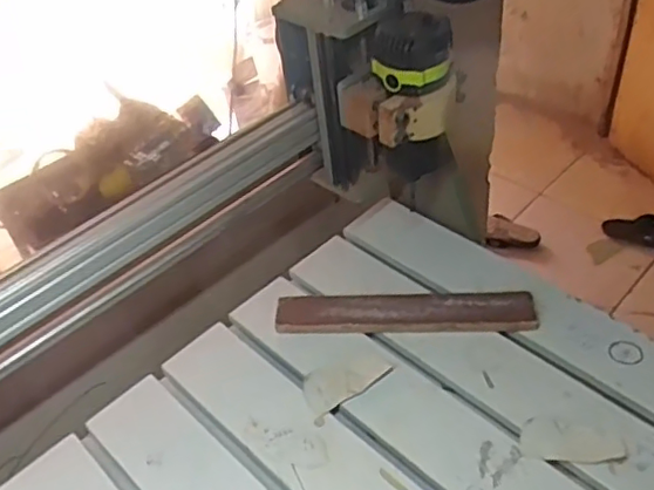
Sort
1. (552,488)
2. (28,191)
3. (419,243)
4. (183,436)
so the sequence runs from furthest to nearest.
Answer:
(28,191)
(419,243)
(183,436)
(552,488)

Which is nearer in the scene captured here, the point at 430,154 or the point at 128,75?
the point at 430,154

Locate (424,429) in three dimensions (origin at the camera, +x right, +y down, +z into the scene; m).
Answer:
(0.101, 0.191, 0.699)

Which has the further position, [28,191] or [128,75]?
[128,75]

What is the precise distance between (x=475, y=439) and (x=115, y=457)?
1.235 feet

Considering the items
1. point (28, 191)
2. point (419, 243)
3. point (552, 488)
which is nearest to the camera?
point (552, 488)

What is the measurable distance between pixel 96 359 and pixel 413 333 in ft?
1.48

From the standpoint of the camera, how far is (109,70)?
2.75m

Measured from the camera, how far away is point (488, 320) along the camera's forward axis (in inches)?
30.87

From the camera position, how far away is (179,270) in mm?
992

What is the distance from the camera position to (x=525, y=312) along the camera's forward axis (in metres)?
0.78

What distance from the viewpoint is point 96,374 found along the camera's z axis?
93.9 cm

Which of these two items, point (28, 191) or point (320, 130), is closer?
point (320, 130)

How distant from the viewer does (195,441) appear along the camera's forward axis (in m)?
0.72

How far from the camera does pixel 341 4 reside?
0.70m

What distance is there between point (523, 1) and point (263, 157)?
5.498ft

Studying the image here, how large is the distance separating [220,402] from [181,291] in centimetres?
29.0

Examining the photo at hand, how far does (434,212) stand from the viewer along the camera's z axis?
2.998ft

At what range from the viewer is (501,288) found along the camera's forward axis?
827 millimetres

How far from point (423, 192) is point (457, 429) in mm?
345

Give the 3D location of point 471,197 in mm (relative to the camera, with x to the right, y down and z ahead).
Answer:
(344, -113, 1611)

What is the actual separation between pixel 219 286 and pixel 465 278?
38.7 centimetres

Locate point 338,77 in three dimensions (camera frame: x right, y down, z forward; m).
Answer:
(0.012, -0.178, 0.720)
